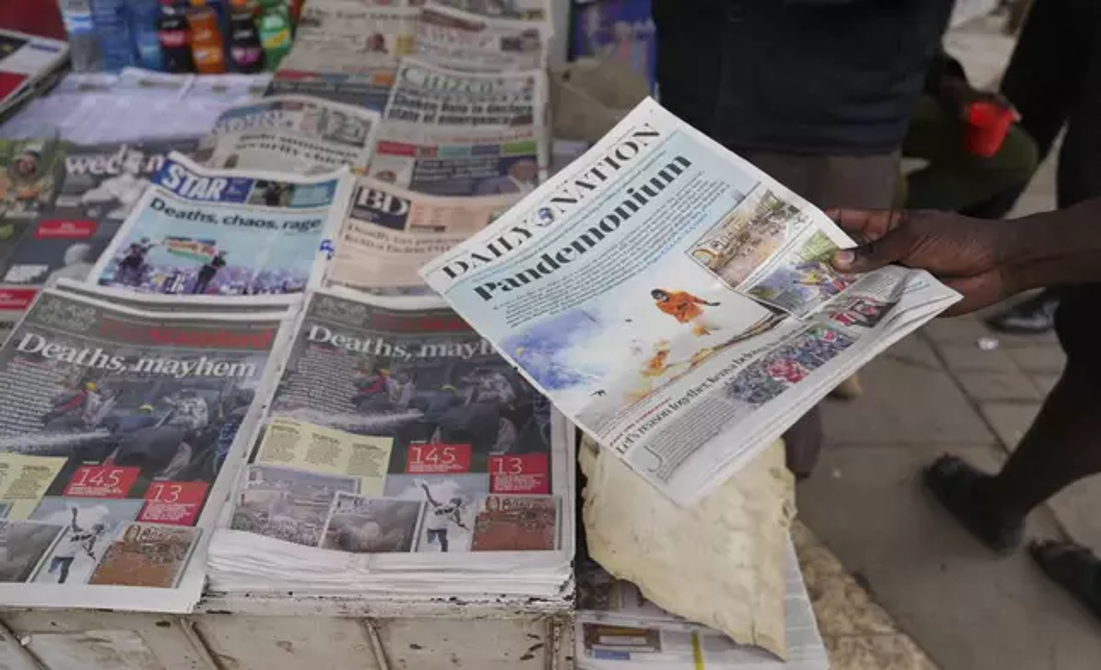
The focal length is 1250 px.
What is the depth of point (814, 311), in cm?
153.8
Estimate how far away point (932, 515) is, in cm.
242.1
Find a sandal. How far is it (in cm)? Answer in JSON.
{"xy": [970, 506], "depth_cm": 237.8}
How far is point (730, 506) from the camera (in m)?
1.743
